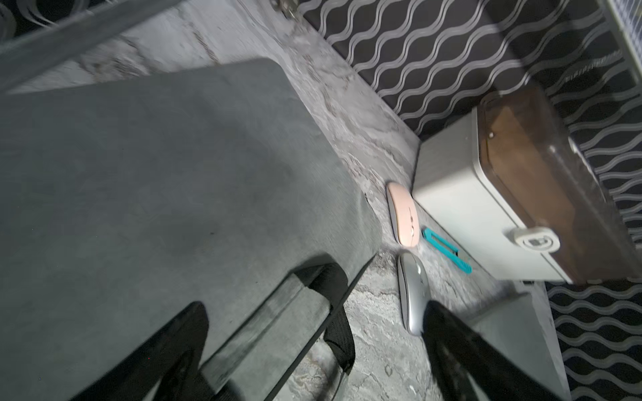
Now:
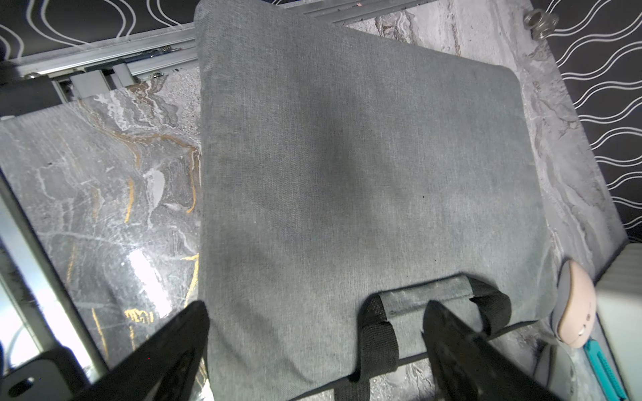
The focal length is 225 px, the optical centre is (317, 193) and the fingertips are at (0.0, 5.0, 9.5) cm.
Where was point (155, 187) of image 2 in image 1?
out of view
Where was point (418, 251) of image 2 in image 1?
[231, 289]
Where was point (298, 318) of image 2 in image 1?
out of view
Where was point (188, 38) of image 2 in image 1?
out of view
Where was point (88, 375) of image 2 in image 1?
out of view
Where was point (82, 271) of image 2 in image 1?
out of view
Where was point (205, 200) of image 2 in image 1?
out of view
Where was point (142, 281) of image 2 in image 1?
out of view
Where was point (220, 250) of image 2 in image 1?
out of view
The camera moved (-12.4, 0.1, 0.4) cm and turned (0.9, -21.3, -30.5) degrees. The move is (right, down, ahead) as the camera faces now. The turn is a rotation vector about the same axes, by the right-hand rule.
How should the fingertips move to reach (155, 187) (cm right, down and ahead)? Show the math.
Match in image 1: out of view, so can't triangulate
Depth by eye ≈ 17.9 cm
Right of the camera = (x - centre x) · depth / focal length = (155 - 317) · 17.9 / 225 = -12.9 cm
Down from the camera = (y - centre y) · depth / focal length = (187 - 193) · 17.9 / 225 = -0.5 cm
Offset = (right, down, depth) - fingertips = (-12.9, -0.5, 17.9) - (0.0, 5.0, 9.5) = (-12.9, -5.5, 8.4) cm
If I closed now, would that point be between the fingertips? no
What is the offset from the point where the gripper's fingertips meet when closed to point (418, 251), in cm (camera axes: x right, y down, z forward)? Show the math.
Match in image 1: (231, 289)
Lens distortion: small
With the camera's turn undone = (231, 289) rotated by (-0.9, 21.3, 30.5) degrees = (281, 252)
Shift in x = 281 - 418 = -137 px
Pixels from centre = 281 - 317 = -36 px
Depth = (focal length · move right - pixels from centre · move ahead) / shift = (225 · (-12.4) - (-36) · 0.4) / (-137) = (-2790 - (-14.4)) / (-137) = -2775.6 / (-137) = 20.3 cm
Right of the camera ≈ 9.1 cm
Down from the camera ≈ 4.9 cm
Offset = (right, down, depth) - fingertips = (9.1, 4.9, 20.3) - (0.0, 5.0, 9.5) = (9.1, -0.1, 10.8) cm
If I closed now, would that point be between the fingertips? no
